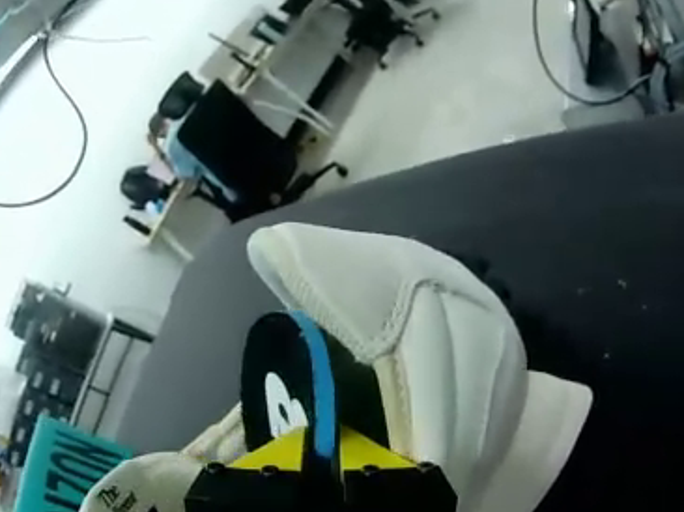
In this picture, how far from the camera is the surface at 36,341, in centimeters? Around 192.1 cm.
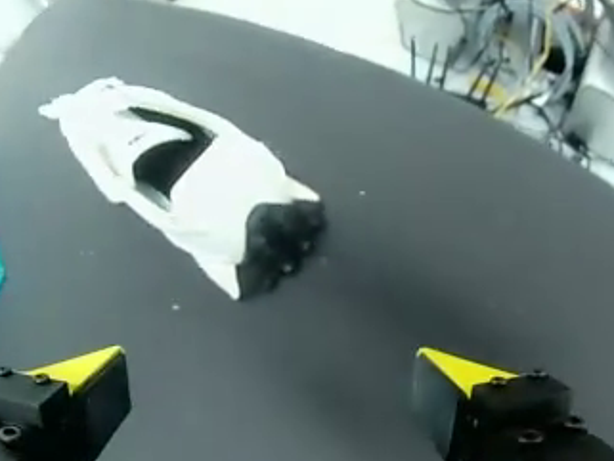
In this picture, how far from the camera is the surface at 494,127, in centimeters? Around 27.6 cm.
